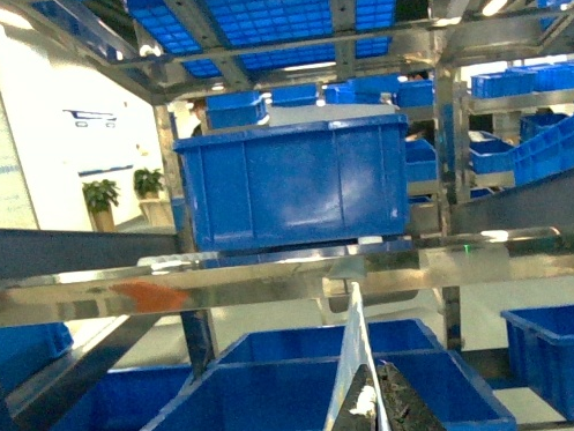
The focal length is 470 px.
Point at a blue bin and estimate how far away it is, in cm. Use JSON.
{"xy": [290, 185], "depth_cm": 68.7}
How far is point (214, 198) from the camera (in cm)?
69.7
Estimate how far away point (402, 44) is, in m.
0.94
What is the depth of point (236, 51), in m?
0.84
